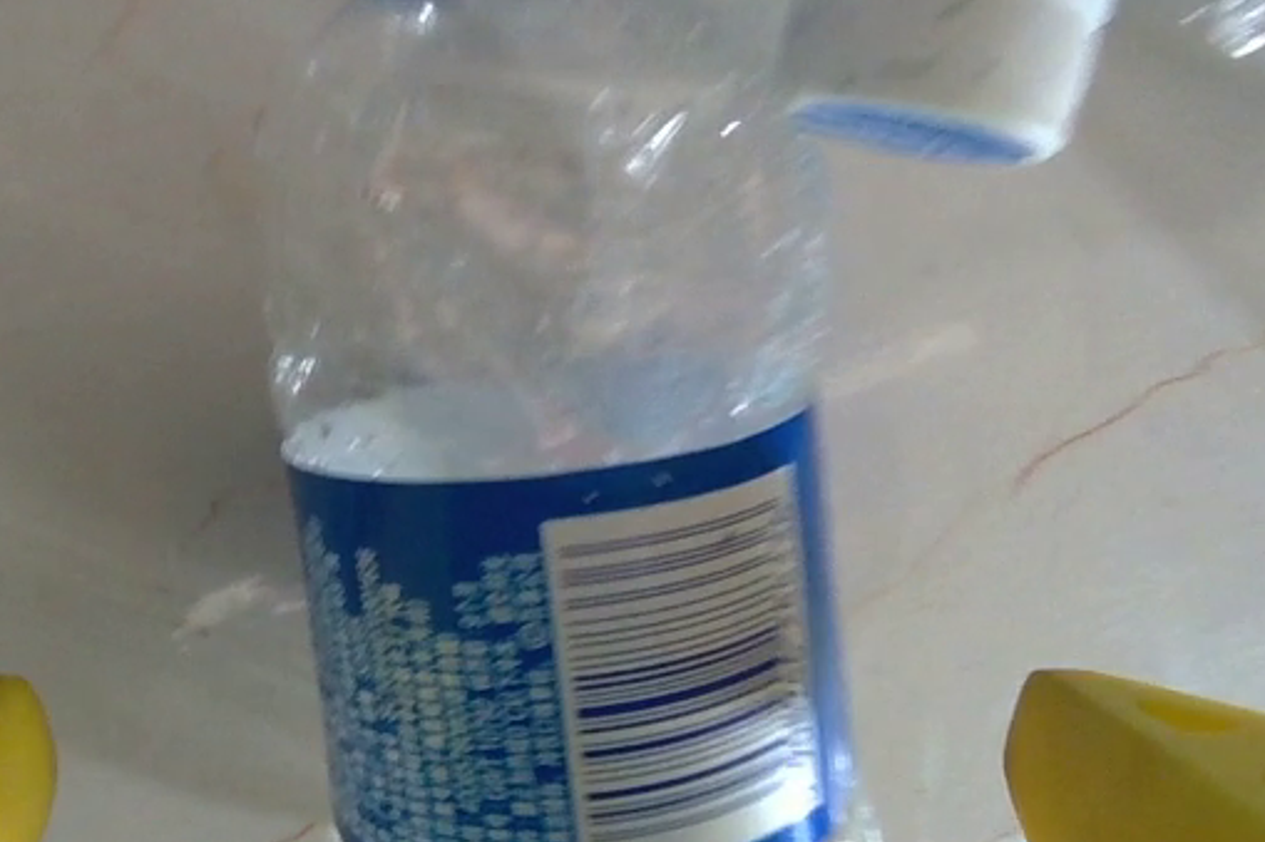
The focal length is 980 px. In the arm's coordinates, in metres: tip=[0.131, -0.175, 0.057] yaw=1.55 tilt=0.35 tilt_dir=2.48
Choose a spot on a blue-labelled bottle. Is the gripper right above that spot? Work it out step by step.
Blue-labelled bottle: pixel (513, 50)
Spot straight below the gripper: (527, 724)
Error right in the picture ≈ 0.001 m
Error up in the picture ≈ 0.063 m
Picture right, in the arm's axes = (cos(yaw), sin(yaw)) = (cos(1.55), sin(1.55)) = (0.021, 1.000)
Picture up, in the arm's axes = (-sin(yaw), cos(yaw)) = (-1.000, 0.021)
Move = error right * picture right + error up * picture up = 0.001 * (0.021, 1.000) + 0.063 * (-1.000, 0.021) = (-0.063, 0.002) m
Goal = tip + move = (0.131, -0.175) + (-0.063, 0.002) = (0.068, -0.173) m
Distance to move = sqrt((-0.063)^2 + 0.002^2) = 0.063 m
Lined up (within 0.02 m)? 0.063 >= 0.02, so no
